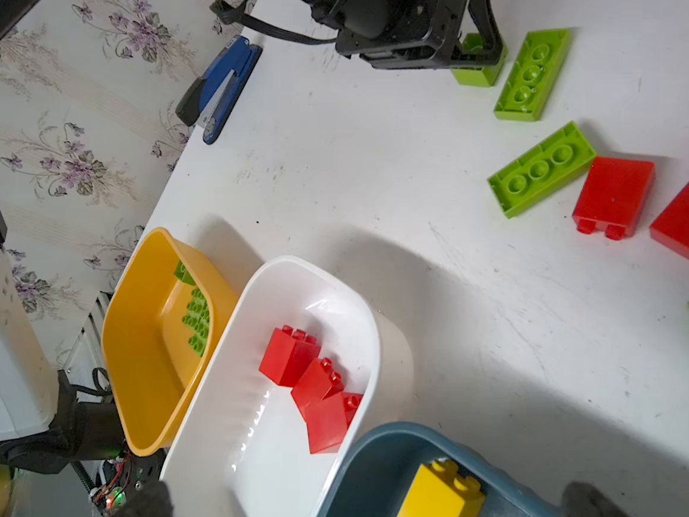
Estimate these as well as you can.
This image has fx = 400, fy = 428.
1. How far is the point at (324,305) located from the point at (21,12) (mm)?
About 262 millimeters, straight-line.
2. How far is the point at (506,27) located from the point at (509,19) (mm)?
About 7 millimeters, straight-line.
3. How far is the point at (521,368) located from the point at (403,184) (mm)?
About 177 millimeters, straight-line.
